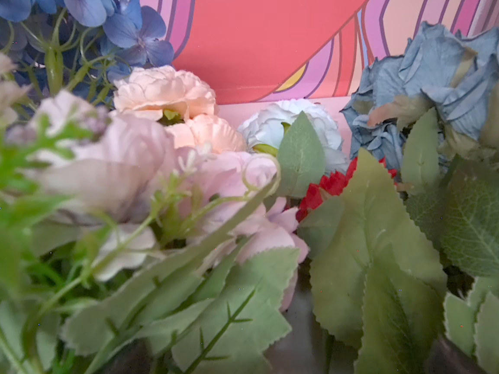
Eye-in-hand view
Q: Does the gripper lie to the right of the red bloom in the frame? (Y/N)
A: N.
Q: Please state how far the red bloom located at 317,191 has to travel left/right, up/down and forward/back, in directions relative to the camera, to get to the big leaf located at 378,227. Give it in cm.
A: Right: 2.9 centimeters, down: 1.7 centimeters and back: 1.0 centimeters.
